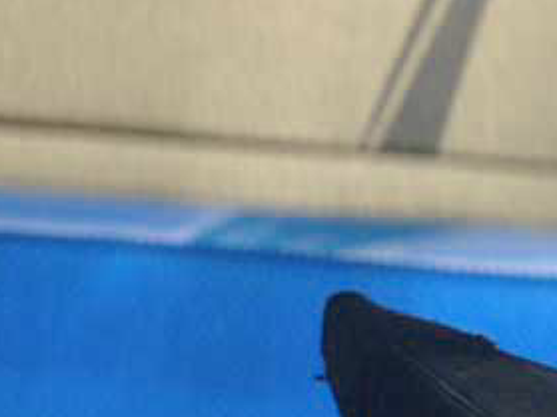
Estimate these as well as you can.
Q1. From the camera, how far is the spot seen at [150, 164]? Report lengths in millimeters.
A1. 123 millimetres

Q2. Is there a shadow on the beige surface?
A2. Yes, near the top.

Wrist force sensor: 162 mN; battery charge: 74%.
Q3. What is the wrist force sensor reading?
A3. The wrist force sensor reads 162 mN.

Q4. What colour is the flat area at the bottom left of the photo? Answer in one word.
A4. Blue

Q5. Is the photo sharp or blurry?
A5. The photo is blurry.

